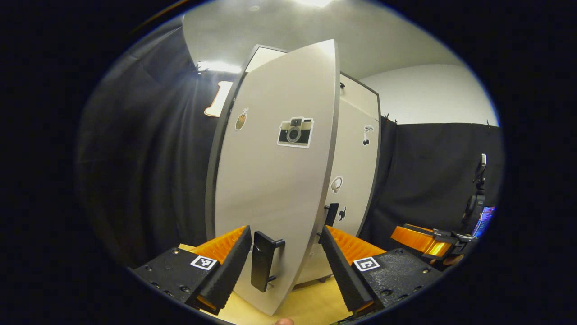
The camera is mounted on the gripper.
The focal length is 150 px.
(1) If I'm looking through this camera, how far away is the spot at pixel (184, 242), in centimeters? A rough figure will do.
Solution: About 61 cm
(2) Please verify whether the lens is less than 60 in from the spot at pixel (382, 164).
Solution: Yep
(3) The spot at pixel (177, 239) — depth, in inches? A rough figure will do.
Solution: About 23 in
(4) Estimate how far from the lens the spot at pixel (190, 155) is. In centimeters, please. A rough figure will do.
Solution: About 72 cm
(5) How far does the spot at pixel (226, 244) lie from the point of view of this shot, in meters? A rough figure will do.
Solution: About 0.10 m
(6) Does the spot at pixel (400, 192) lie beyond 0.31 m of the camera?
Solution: Yep
